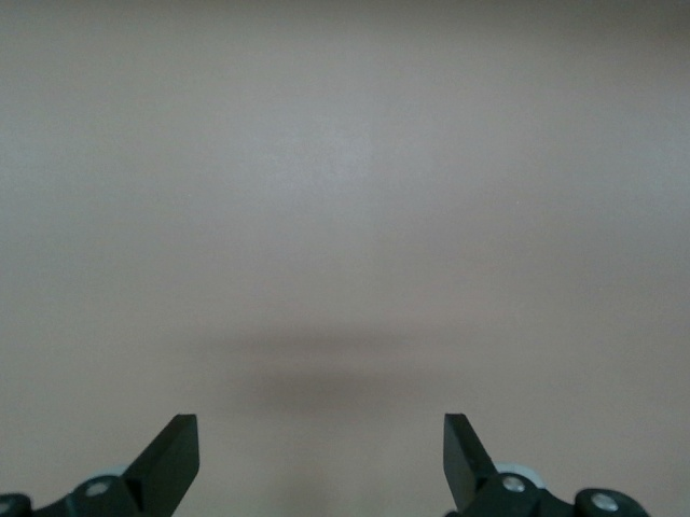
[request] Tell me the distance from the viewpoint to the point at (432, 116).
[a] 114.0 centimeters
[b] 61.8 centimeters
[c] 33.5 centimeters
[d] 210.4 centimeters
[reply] [b] 61.8 centimeters
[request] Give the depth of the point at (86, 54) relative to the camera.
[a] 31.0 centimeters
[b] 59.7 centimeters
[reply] [b] 59.7 centimeters
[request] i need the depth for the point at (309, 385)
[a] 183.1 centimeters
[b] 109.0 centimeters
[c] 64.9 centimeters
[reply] [c] 64.9 centimeters
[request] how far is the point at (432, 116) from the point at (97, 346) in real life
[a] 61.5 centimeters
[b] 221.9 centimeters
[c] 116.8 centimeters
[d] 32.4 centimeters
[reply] [a] 61.5 centimeters
